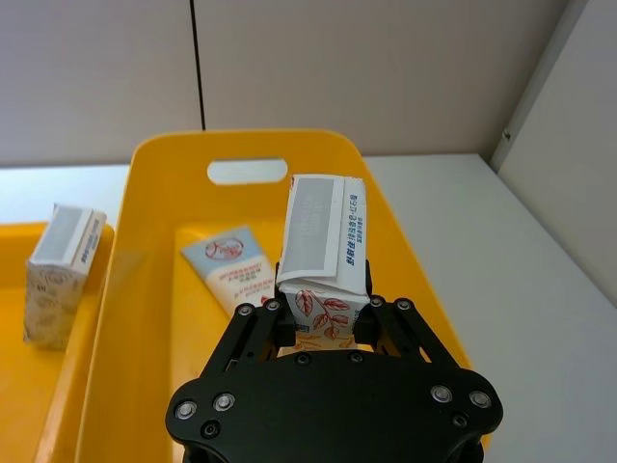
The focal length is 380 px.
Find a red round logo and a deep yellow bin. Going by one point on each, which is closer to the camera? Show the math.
Red round logo: pixel (228, 248), depth ~ 36.1 cm
Deep yellow bin: pixel (161, 323), depth ~ 29.6 cm
Depths: 29.6 < 36.1
Answer: deep yellow bin
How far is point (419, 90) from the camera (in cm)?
45.5
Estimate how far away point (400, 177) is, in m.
0.491
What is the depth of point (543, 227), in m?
0.457
